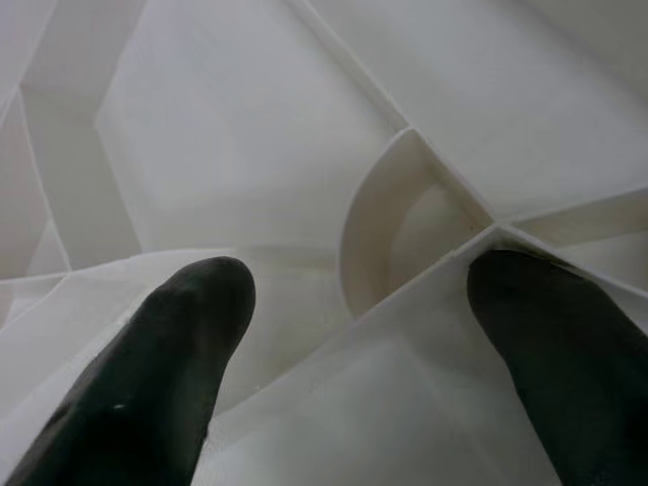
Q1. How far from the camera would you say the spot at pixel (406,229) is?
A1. 5 inches

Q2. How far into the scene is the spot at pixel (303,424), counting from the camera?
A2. 5 inches

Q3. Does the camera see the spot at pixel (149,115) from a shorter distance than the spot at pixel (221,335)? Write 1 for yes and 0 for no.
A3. 0

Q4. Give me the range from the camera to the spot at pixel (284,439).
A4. 5 inches

